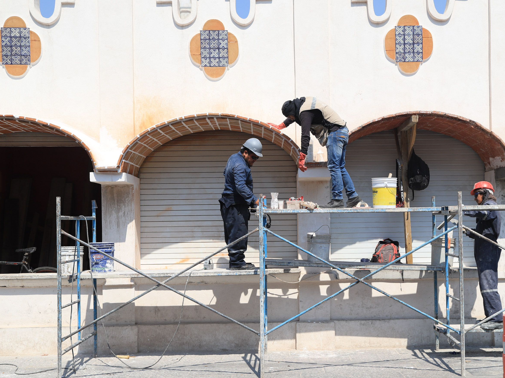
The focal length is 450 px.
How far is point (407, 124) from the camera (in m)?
7.08
